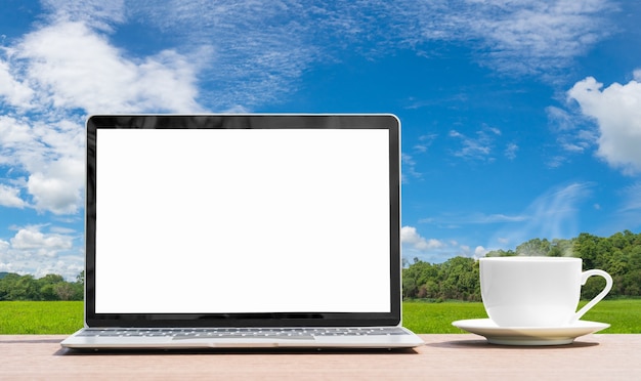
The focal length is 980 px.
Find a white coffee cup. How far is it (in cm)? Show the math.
Pixel: (536, 290)
Edge pixels: (481, 290), (609, 290)
Size in pixels = 609 - 481 = 128 px
Real size: about 11.9 cm
Distance from the camera = focal length * real size / size in pixels = 980 * 11.9 / 128 = 91.1 cm
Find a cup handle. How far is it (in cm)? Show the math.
Pixel: (596, 297)
Edge pixels: (570, 323), (603, 271)
Size in pixels = sqrt((603 - 570)^2 + (323 - 271)^2) = 62 px
Real size: about 5.8 cm
Distance from the camera = focal length * real size / size in pixels = 980 * 5.8 / 62 = 91.7 cm
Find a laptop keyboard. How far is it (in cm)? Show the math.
Pixel: (237, 333)
Edge pixels: (80, 333), (406, 333)
Size in pixels = 406 - 80 = 326 px
Real size: about 29.6 cm
Distance from the camera = focal length * real size / size in pixels = 980 * 29.6 / 326 = 89.0 cm
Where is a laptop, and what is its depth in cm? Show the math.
Pixel: (243, 231)
Edge pixels: (86, 235), (396, 228)
Size in pixels = sqrt((396 - 86)^2 + (235 - 228)^2) = 310 px
Real size: about 30.0 cm
Distance from the camera = focal length * real size / size in pixels = 980 * 30.0 / 310 = 94.8 cm
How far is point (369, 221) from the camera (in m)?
0.948
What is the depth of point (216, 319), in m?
0.939
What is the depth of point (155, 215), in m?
0.953
